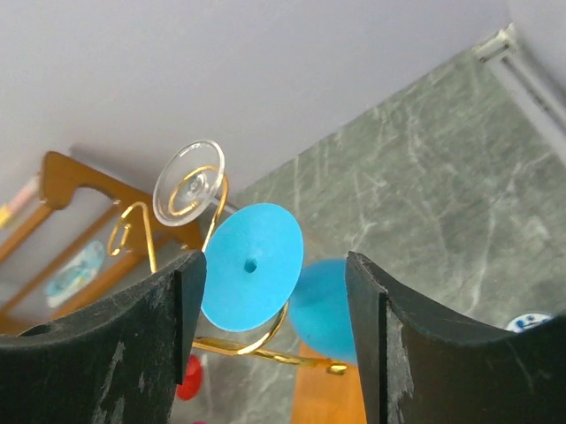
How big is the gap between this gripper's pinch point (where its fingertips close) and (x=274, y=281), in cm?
6.4

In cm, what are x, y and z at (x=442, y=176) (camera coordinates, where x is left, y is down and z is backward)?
(-22.2, -5.0, -52.7)

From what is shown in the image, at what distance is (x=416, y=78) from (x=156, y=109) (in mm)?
411

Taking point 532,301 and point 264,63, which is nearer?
point 532,301

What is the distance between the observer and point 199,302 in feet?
0.471

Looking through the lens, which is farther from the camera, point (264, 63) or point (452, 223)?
point (264, 63)

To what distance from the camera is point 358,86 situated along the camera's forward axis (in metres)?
0.605

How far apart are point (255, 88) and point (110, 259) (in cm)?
37.0

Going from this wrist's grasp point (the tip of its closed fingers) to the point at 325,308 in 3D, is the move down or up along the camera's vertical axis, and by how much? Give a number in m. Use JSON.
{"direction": "down", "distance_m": 0.047}

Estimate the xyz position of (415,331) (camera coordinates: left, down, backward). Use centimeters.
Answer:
(-2.4, 2.2, -6.9)

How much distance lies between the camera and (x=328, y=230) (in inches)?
23.87

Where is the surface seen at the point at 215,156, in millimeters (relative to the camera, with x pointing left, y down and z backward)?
(48, -39, -273)

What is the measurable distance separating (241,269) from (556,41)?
0.481 metres

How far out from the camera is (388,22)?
0.524 m

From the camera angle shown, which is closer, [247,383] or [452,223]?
[452,223]

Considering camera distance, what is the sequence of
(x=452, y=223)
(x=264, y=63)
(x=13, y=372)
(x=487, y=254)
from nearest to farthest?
(x=13, y=372) → (x=487, y=254) → (x=452, y=223) → (x=264, y=63)

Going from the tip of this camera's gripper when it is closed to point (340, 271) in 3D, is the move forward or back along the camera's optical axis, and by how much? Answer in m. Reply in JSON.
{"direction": "forward", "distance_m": 0.120}

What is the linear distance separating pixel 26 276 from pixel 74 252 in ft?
0.708

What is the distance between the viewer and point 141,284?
11.0 cm

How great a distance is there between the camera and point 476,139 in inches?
20.38

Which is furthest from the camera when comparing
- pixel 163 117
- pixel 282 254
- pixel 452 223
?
pixel 163 117

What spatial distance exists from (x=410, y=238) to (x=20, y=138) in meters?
0.586

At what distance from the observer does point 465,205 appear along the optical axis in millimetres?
495

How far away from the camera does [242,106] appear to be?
599 millimetres

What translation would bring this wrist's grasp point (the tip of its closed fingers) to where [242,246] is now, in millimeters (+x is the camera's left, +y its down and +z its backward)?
(21, 3, -80)

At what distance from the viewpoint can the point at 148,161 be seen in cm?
65.6

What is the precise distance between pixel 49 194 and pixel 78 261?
0.710 ft
